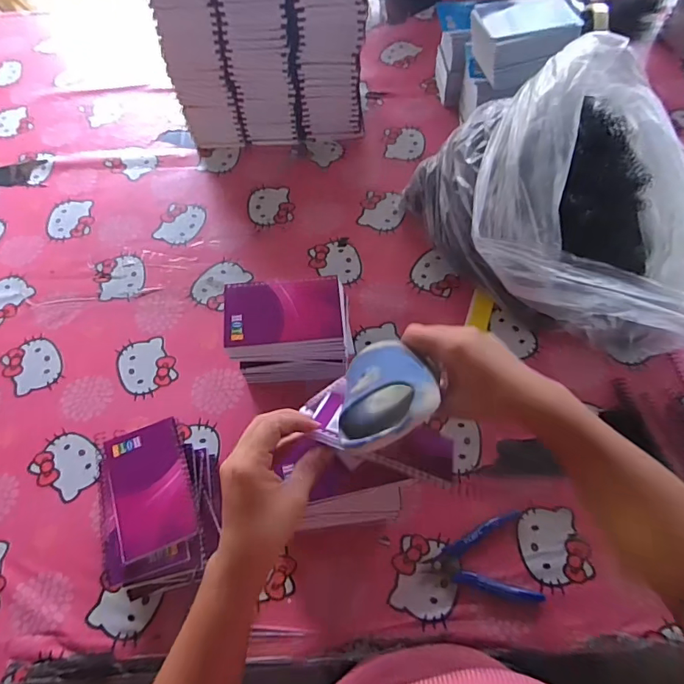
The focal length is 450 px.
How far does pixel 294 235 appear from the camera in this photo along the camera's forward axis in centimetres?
69.7

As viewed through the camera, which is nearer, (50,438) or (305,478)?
(305,478)

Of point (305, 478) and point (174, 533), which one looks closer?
point (305, 478)

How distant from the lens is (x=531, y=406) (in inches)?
13.37

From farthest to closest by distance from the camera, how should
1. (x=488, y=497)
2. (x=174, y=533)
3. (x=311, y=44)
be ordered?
(x=311, y=44), (x=488, y=497), (x=174, y=533)

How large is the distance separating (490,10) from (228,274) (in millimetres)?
529

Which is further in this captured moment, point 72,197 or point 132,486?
point 72,197

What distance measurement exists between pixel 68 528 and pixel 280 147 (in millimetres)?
645

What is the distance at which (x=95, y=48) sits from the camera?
95.7 cm

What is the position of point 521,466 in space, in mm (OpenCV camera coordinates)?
(205, 142, 517)

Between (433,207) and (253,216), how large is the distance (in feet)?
0.92

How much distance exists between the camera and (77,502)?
1.742 feet

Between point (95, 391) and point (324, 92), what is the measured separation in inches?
22.04

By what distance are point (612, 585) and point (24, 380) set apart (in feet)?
2.45

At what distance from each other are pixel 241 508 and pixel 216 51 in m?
0.64

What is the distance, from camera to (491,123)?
1.941ft

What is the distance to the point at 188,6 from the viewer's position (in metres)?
0.60

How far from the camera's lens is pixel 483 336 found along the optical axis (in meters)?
0.36

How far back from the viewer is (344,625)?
1.542 ft

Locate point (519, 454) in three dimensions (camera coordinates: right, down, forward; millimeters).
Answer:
(202, 129, 517)

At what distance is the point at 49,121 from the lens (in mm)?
832

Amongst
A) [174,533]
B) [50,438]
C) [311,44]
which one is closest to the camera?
[174,533]

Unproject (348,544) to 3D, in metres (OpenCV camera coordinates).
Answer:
(0.007, 0.225, 0.501)
